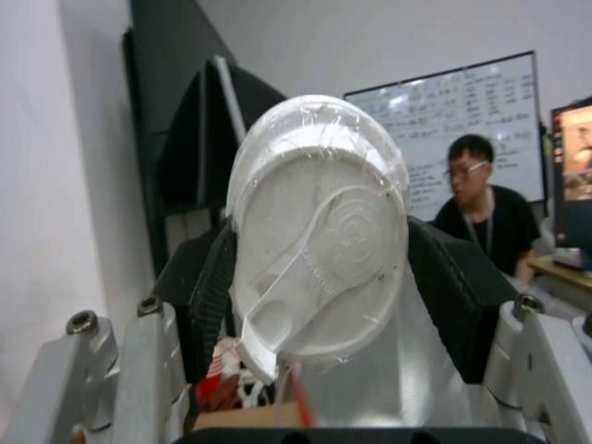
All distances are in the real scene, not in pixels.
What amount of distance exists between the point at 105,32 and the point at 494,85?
8.537 ft

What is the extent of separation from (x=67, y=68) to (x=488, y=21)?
2.809 meters

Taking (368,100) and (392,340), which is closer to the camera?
(392,340)

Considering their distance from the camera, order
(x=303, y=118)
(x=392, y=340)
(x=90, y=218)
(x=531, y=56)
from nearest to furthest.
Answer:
(x=303, y=118), (x=392, y=340), (x=90, y=218), (x=531, y=56)

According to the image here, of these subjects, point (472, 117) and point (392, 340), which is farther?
point (472, 117)

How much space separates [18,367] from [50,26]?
2.198ft

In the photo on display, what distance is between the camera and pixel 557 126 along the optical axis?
1007 millimetres

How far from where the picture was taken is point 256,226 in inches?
4.76

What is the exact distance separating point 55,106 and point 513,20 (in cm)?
298.3

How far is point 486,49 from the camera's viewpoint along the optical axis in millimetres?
2376

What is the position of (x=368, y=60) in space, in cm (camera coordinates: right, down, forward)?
(59.4, -102.1, 248.4)

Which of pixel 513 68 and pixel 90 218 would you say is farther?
pixel 513 68

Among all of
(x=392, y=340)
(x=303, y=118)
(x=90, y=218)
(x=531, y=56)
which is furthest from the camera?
(x=531, y=56)

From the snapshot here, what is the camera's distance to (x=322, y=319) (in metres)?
0.125

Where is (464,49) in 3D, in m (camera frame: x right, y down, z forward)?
(1.346, -1.057, 2.394)

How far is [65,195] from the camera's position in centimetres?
75.2

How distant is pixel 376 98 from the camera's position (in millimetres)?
2442

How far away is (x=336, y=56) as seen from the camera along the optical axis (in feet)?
8.274

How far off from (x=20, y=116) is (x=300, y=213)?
96.3 cm

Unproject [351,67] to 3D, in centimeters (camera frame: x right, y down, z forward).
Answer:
(45.9, -98.2, 250.5)

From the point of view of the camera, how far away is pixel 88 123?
0.779 meters

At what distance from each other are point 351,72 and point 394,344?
238.1cm

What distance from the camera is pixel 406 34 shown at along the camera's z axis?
2437 millimetres
